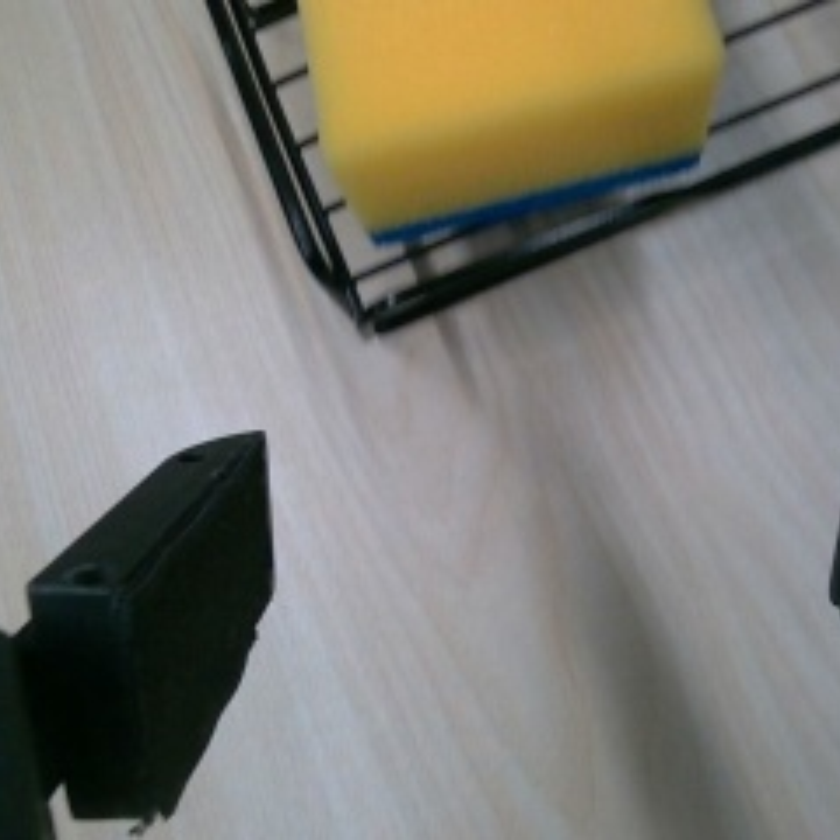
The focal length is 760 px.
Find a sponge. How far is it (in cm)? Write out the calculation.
Position in the image: (502, 106)
Endpoints: (320, 120), (705, 120)
Span in pixels = 705 - 320 = 385 px
Actual span: about 6.8 cm
Depth = focal length * actual span / span in pixels = 760 * 6.8 / 385 = 13.4 cm
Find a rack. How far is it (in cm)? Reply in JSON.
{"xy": [831, 61], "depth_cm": 19.5}
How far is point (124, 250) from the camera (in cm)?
20.8
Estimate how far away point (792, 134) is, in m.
0.192
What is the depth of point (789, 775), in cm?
16.0
